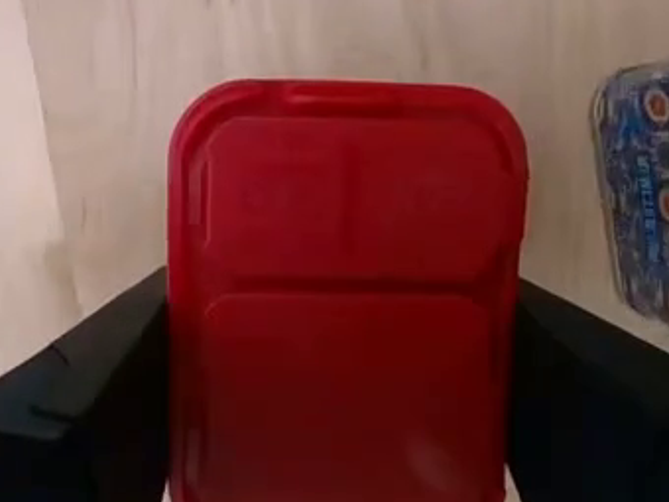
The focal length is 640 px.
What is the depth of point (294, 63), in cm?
16.1
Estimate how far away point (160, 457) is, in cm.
8.2
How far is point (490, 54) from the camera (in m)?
0.161
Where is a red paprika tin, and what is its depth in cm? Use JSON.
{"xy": [341, 304], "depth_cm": 8.2}
